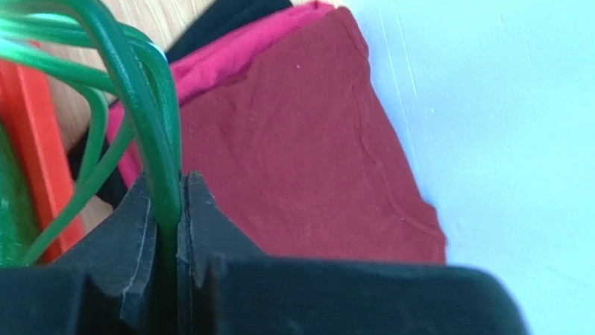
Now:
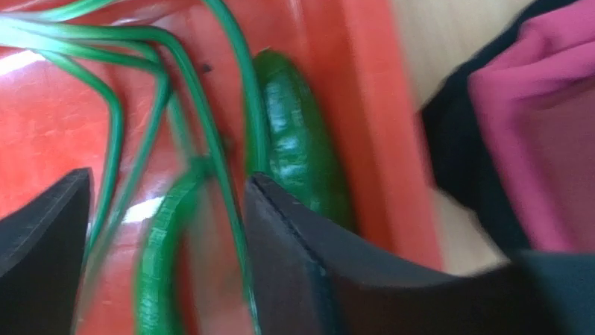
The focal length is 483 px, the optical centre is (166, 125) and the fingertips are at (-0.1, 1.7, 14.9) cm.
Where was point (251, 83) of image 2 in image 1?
out of view
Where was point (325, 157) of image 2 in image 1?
[13, 170]
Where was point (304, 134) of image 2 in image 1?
out of view
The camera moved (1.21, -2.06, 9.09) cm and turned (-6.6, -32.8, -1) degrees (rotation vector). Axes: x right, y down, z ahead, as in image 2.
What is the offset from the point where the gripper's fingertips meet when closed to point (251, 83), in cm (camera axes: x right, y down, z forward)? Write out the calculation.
Match in image 1: out of view, so can't triangulate
Depth by eye: about 20.3 cm
Right of the camera = (x - centre x) * depth / focal length = (251 - 166) * 20.3 / 483 = 3.6 cm
Down from the camera = (y - centre y) * depth / focal length = (83 - 125) * 20.3 / 483 = -1.8 cm
Offset = (right, down, depth) - fingertips = (3.6, -1.8, 20.3) - (-0.1, 1.7, 14.9) = (3.7, -3.5, 5.4) cm
Would closing now pinch that exact spot? no
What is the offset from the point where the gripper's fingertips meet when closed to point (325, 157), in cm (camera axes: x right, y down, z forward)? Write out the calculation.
Match in image 1: (13, 170)
Lens distortion: small
With the camera's turn undone = (13, 170) rotated by (6.6, 32.8, 1) degrees = (298, 112)
Shift in y = 112 - 157 = -45 px
Pixels from centre = 112 - 125 = -13 px
Depth = (focal length * move down - pixels from centre * move ahead) / shift = (483 * (-2.06) - (-13) * 9.09) / (-45) = (-994.98 - (-118.17)) / (-45) = -876.81 / (-45) = 19.5 cm
Right of the camera = (x - centre x) * depth / focal length = (325 - 166) * 19.5 / 483 = 6.4 cm
Down from the camera = (y - centre y) * depth / focal length = (157 - 125) * 19.5 / 483 = 1.3 cm
Offset = (right, down, depth) - fingertips = (6.4, 1.3, 19.5) - (-0.1, 1.7, 14.9) = (6.5, -0.4, 4.6) cm
Would closing now pinch that exact spot? no
